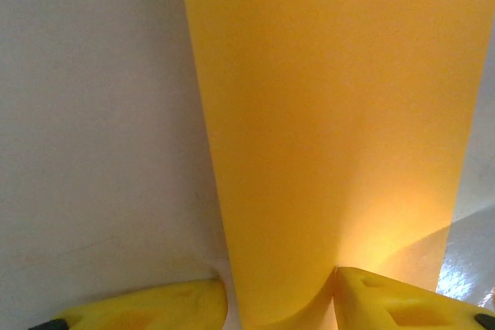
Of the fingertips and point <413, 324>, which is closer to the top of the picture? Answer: the fingertips
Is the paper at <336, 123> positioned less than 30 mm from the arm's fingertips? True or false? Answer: false
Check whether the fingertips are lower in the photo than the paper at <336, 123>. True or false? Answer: true
